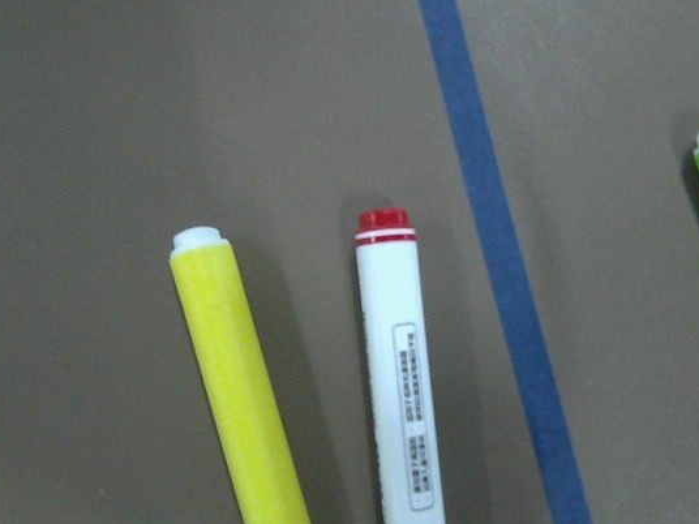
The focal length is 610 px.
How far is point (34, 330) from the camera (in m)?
0.16
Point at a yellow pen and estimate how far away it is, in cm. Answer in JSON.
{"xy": [202, 261], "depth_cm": 15.1}
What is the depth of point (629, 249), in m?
0.16
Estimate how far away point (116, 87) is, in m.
0.17
